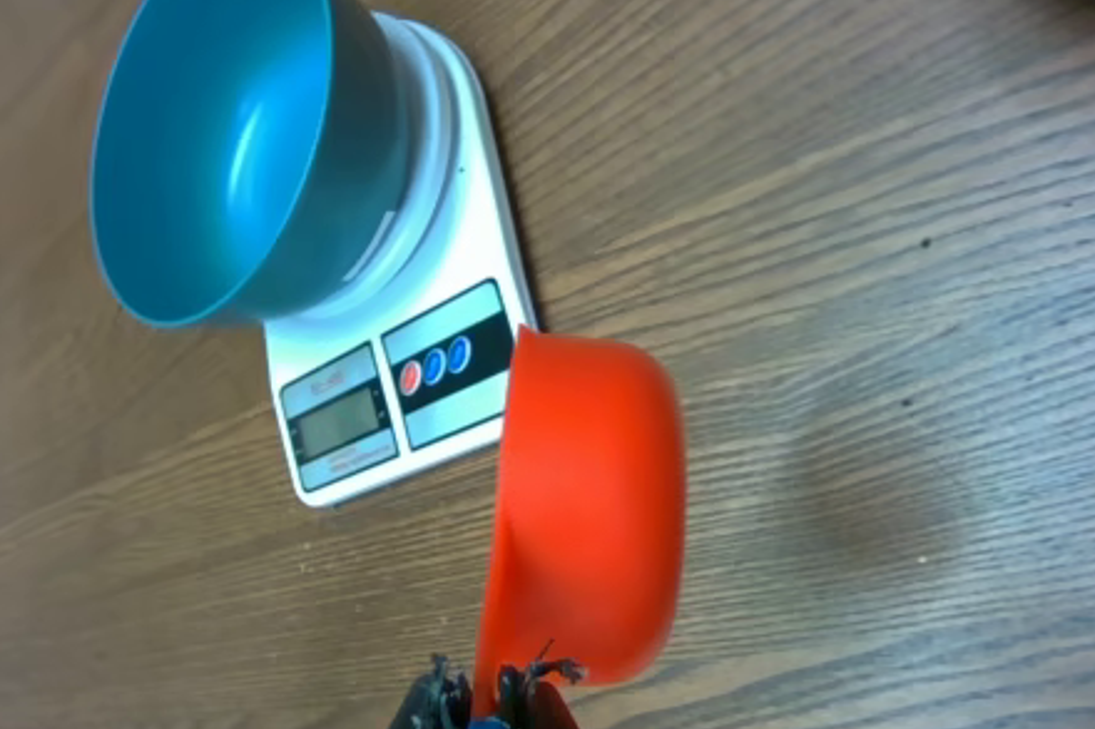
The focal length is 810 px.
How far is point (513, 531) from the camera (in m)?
0.108
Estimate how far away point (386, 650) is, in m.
0.375
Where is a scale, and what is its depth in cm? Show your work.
Position in the image: (384, 357)
Edge pixels: (347, 497), (474, 76)
Span in pixels = √((474 - 347)² + (497 - 76)²) = 440 px
True span ≈ 19.8 cm
Depth = focal length · true span / span in pixels = 810 · 19.8 / 440 = 36.5 cm
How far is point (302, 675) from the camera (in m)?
0.409
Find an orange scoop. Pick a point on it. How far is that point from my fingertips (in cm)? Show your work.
Where the fingertips would meet: at (506, 720), depth ≈ 9.5 cm
Orange scoop: at (591, 513), depth ≈ 10.9 cm
Ahead = object depth - fingertip depth = 10.9 - 9.5 = 1.4 cm
Right of the fingertips ≈ 1.1 cm
Down from the fingertips ≈ -2.3 cm
Total distance = √(ahead² + right² + down²) = √(1.4² + 1.1² + (-2.3)²) = 2.9 cm
